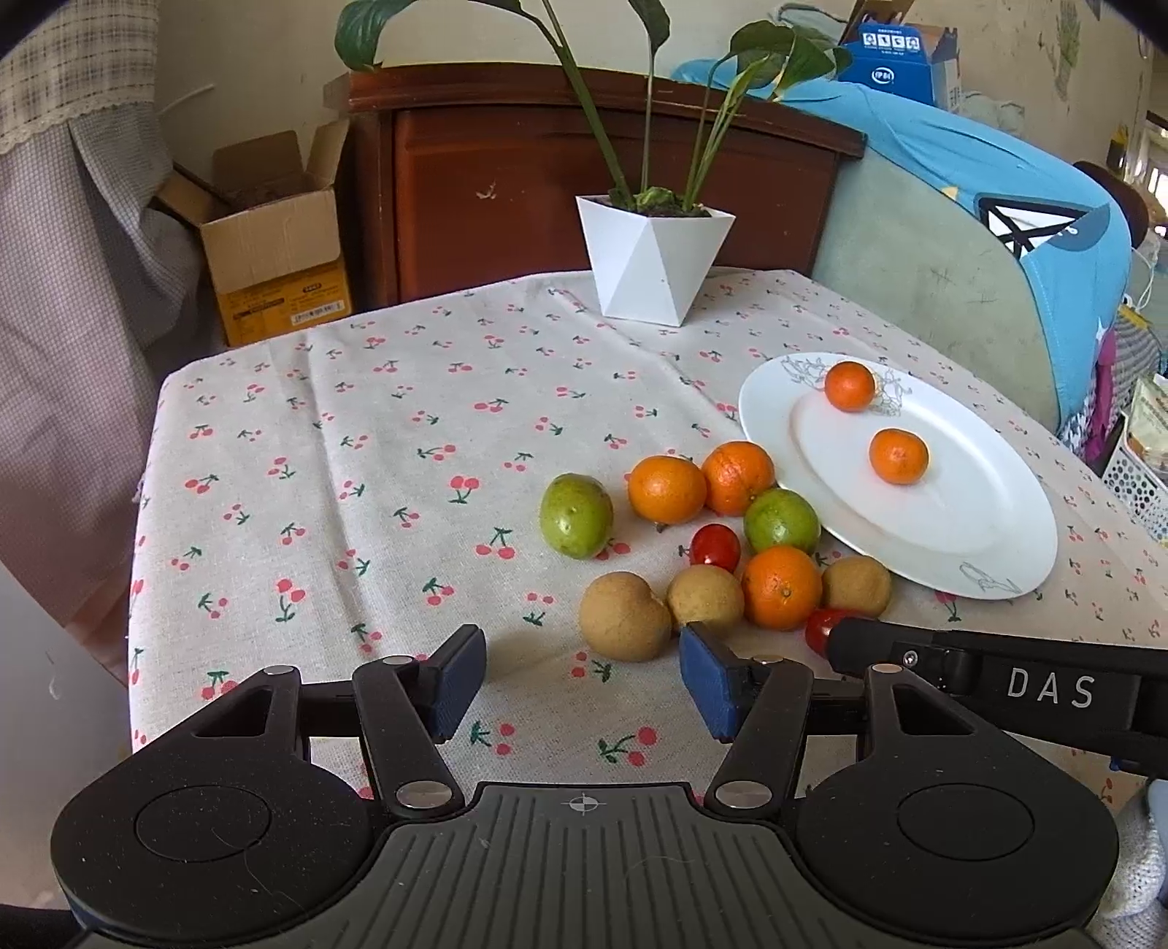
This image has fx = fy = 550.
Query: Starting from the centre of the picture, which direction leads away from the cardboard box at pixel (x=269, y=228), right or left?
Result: right
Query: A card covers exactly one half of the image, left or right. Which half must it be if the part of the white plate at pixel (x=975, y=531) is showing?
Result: left
